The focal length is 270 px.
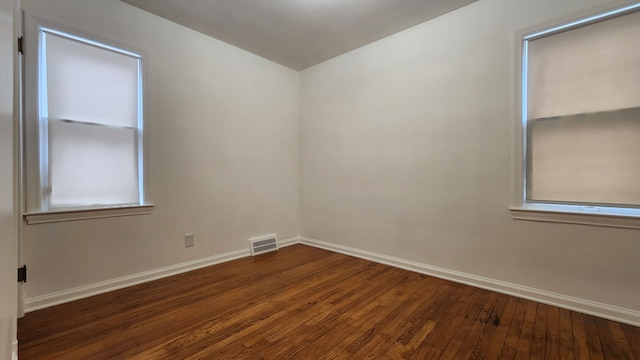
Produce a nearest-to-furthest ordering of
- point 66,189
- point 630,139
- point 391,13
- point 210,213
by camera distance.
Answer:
1. point 630,139
2. point 66,189
3. point 391,13
4. point 210,213

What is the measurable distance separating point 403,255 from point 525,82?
2.03 metres

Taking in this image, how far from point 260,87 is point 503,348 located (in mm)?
3630

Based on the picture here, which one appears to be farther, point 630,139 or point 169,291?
point 169,291

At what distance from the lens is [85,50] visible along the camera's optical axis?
236cm

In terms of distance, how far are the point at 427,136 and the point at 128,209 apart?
3086mm

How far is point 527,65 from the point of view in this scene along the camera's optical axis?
231 centimetres

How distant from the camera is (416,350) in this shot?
5.33 feet

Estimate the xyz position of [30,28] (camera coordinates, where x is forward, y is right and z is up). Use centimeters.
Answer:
(207, -223, 117)

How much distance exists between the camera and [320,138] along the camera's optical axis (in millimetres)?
3914

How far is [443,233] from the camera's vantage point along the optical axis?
2.77m

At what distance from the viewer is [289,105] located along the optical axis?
4051mm

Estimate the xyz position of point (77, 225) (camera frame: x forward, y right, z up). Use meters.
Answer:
(2.31, -2.09, -0.39)

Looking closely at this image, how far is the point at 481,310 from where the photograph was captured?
6.89 ft

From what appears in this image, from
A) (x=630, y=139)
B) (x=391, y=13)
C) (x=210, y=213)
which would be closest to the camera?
(x=630, y=139)

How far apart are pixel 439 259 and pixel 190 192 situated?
2784 millimetres

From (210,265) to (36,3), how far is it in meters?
2.77

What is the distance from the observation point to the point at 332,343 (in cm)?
169

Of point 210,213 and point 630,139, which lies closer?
point 630,139

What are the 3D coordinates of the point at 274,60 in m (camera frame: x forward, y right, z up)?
(3.79, -0.64, 1.69)

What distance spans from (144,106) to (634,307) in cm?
435

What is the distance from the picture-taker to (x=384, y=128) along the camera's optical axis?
3.22 m

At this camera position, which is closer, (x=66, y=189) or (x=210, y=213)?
(x=66, y=189)
